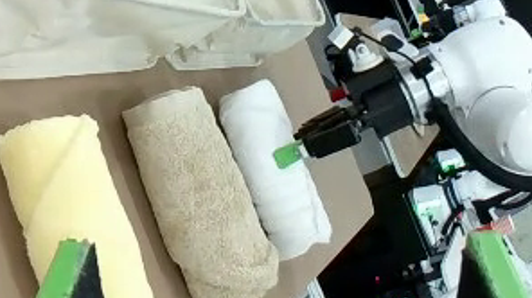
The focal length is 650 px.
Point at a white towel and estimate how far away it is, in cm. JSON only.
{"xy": [252, 115], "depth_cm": 77.7}
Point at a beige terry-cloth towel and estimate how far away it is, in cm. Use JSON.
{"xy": [216, 241], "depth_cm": 55.9}
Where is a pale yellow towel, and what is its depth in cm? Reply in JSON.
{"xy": [62, 187], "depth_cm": 41.8}
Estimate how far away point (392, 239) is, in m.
2.119
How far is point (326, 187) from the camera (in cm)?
105.0
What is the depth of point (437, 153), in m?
2.653
